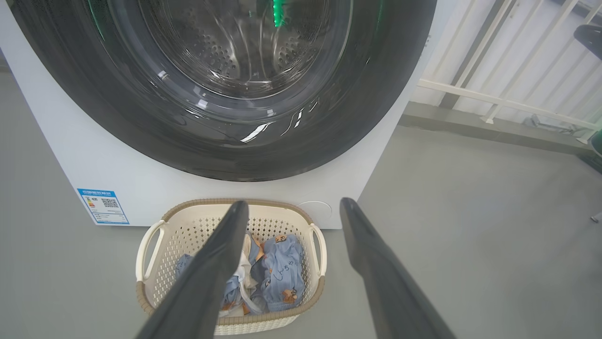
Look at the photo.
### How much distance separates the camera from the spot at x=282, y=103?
I'd estimate 38.0 centimeters.

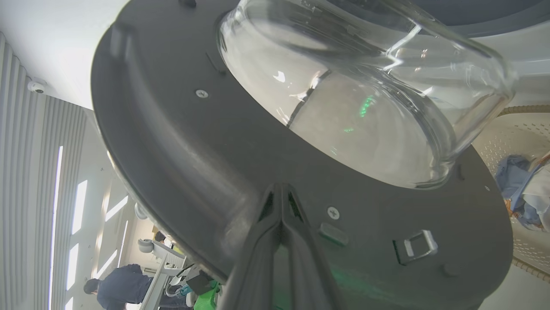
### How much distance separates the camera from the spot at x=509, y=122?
I'd estimate 36.6 centimeters.

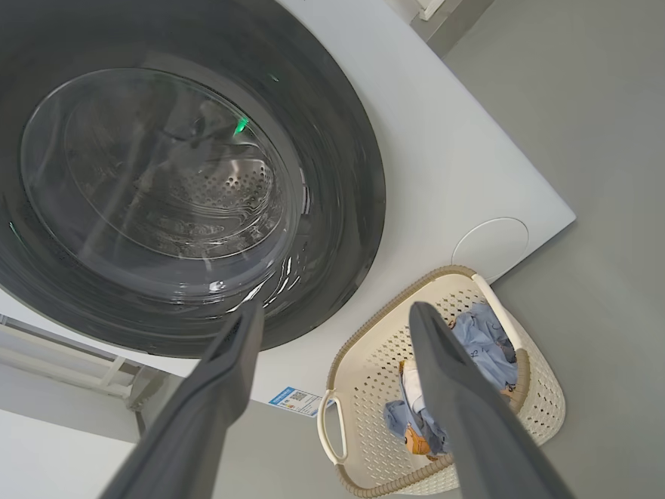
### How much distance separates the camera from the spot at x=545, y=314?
I'd estimate 49.3 centimeters.

